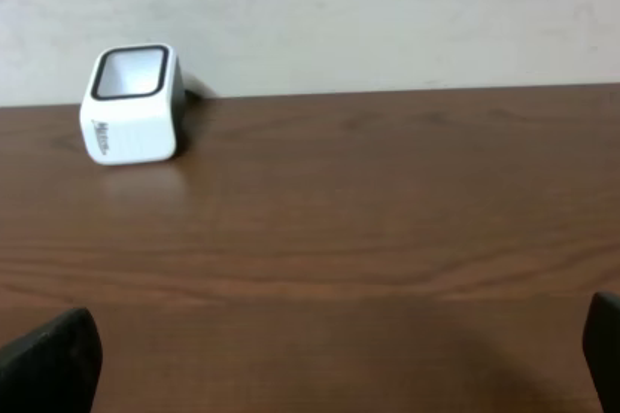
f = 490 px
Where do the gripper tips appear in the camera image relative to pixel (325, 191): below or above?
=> below
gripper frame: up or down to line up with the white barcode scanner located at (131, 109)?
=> down
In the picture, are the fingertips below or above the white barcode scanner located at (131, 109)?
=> below
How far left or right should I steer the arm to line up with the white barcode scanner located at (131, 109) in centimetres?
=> 19.3 cm left
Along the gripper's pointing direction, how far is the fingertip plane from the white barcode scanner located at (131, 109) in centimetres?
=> 37.0 cm
